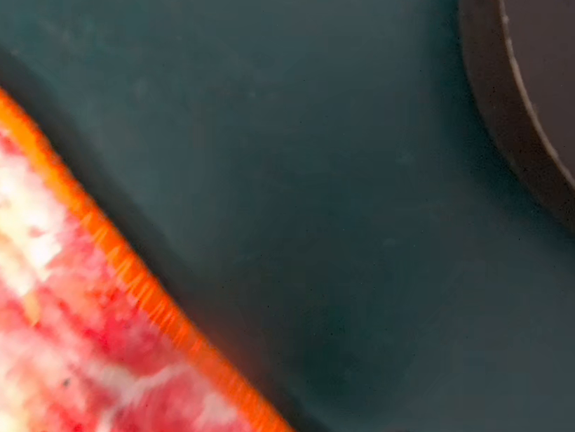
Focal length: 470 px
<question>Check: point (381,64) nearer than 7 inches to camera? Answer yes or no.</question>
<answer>Yes</answer>
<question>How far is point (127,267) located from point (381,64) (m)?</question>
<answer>0.074 metres</answer>
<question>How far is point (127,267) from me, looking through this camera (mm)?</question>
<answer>103 millimetres</answer>
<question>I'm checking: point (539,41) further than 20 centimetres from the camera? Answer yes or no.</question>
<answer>No</answer>
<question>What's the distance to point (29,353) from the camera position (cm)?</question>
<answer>10.2 centimetres</answer>
